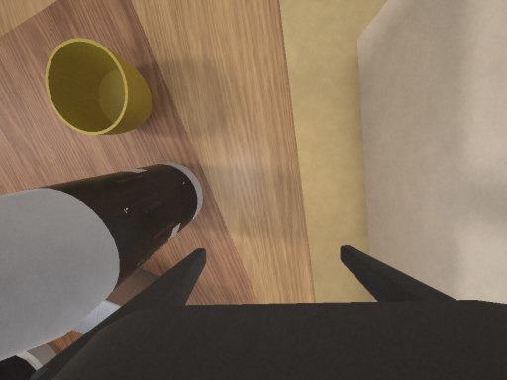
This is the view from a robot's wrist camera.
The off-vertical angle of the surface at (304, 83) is 90 deg.
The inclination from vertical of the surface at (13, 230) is 27 deg.
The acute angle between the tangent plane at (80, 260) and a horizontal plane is 89 deg.
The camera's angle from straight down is 15 deg.
